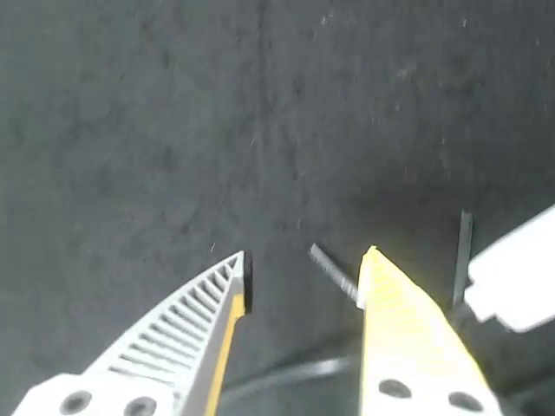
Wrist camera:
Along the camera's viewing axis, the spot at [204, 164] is 19.7 cm out.
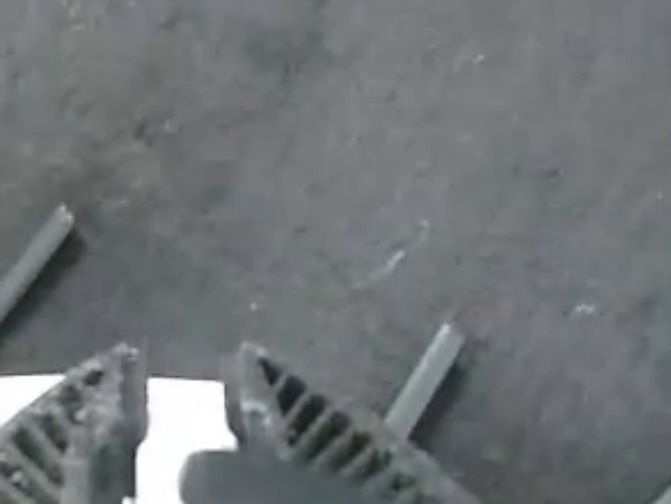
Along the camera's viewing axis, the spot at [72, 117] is 18.2 cm out.
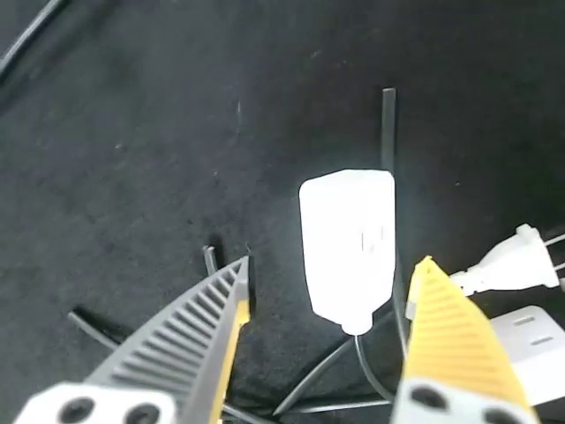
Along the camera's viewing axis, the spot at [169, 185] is 14.9 cm out.
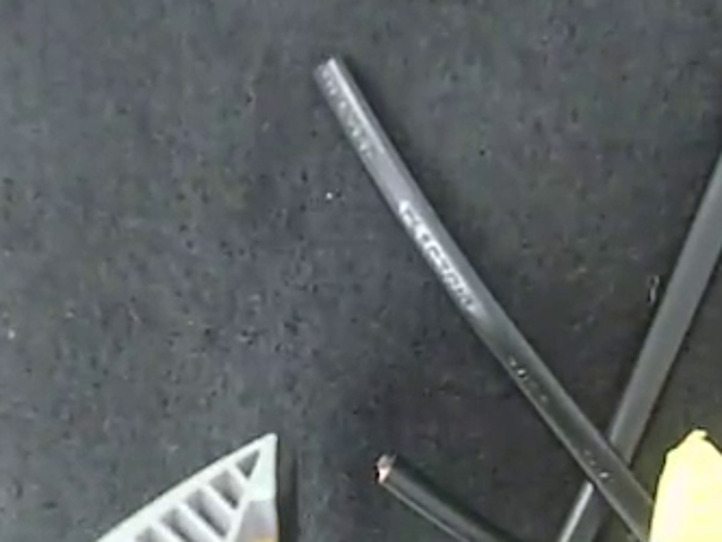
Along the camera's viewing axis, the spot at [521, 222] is 13.4 cm out.
